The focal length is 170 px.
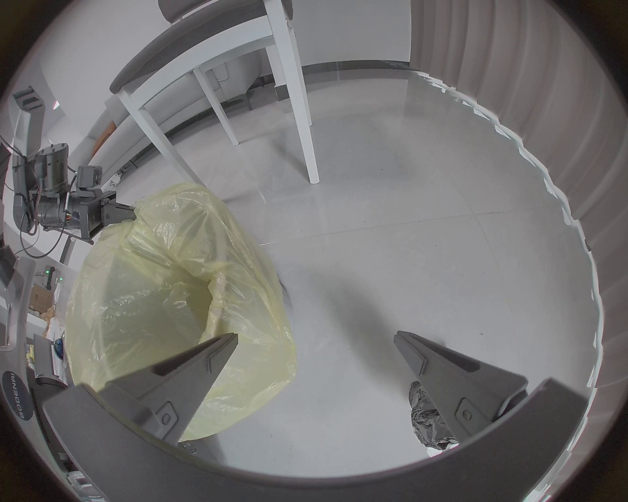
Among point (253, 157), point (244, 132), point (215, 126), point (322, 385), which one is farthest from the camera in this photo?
point (215, 126)

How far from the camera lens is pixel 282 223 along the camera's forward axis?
0.409m

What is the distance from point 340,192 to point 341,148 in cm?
20.7

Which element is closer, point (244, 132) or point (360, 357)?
point (360, 357)

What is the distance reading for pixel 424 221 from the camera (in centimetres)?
34.7

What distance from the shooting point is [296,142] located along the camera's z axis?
0.562m

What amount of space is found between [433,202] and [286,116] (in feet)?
2.513

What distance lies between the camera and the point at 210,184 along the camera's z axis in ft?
1.817

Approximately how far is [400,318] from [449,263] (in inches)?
6.30

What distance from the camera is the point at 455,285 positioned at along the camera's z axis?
0.911 ft

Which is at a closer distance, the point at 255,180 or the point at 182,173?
the point at 182,173

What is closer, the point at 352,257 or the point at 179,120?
the point at 352,257

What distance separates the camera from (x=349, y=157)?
1.567ft

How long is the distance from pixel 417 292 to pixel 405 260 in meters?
0.066

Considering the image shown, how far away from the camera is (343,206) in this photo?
1.313 feet

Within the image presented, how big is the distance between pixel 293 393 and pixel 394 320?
0.742 ft

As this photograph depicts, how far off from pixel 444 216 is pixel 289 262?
0.383 metres

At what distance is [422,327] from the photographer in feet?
0.858

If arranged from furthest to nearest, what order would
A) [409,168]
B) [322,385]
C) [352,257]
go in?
[409,168], [352,257], [322,385]

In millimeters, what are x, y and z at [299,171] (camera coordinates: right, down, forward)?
(-42, -239, 484)

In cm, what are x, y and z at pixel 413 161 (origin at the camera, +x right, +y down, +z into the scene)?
(30.1, -27.2, 43.5)

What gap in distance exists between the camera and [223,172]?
1.864 feet

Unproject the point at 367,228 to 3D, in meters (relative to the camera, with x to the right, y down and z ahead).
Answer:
(0.117, -0.049, 0.364)
